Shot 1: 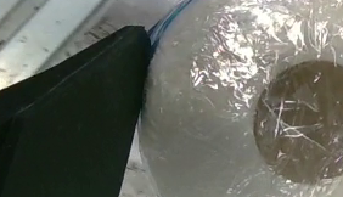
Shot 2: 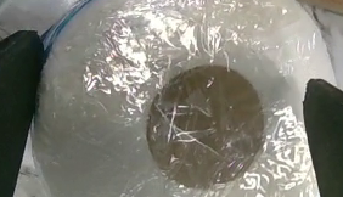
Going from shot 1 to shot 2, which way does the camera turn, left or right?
Right.
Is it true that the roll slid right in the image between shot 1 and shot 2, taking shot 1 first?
No.
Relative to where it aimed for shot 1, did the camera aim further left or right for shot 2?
Right.
